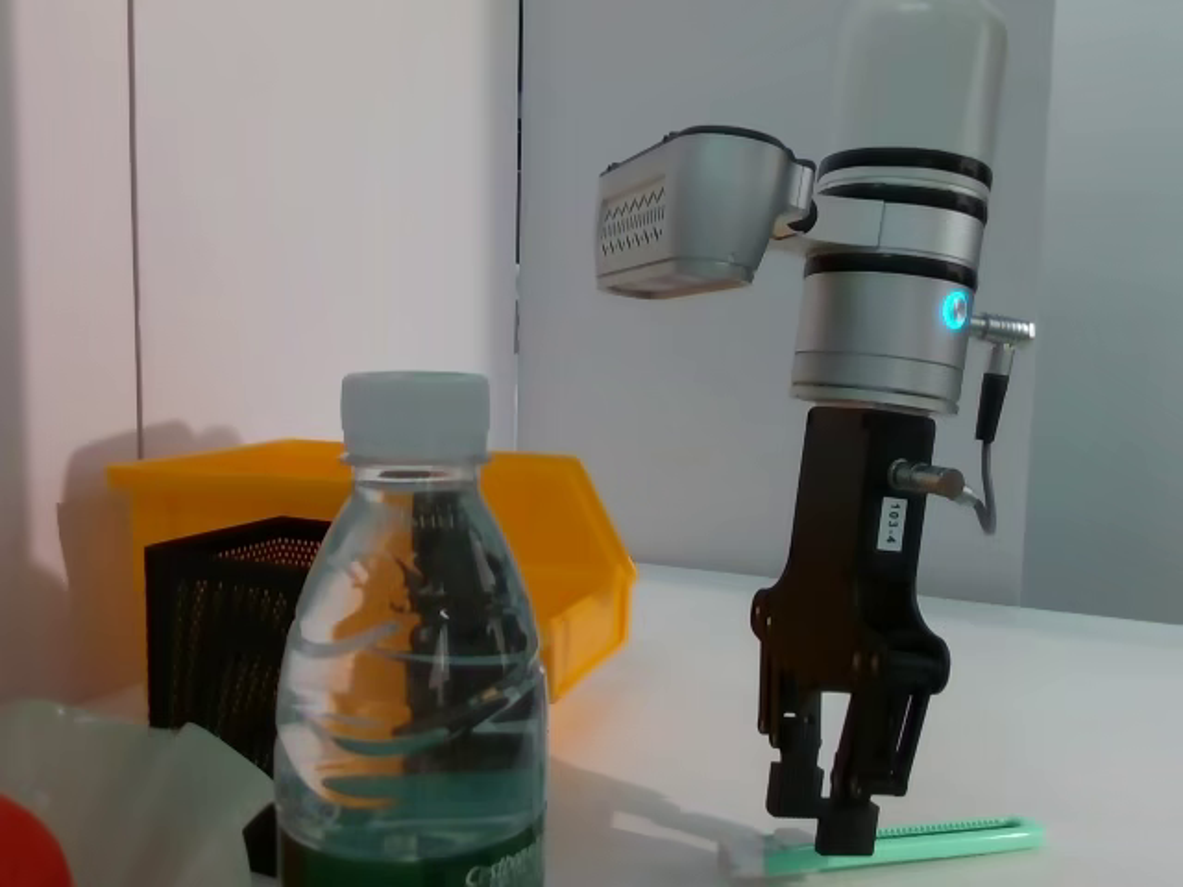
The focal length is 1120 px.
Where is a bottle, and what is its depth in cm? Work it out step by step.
Pixel: (413, 684)
Edges: (291, 630), (535, 630)
Size in the image = 535 - 291 = 244 px
Real size ~ 5.1 cm
Depth = focal length * real size / size in the image = 1120 * 5.1 / 244 = 23.4 cm
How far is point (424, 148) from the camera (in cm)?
81.9
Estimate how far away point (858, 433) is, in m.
0.366
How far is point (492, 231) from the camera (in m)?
0.914
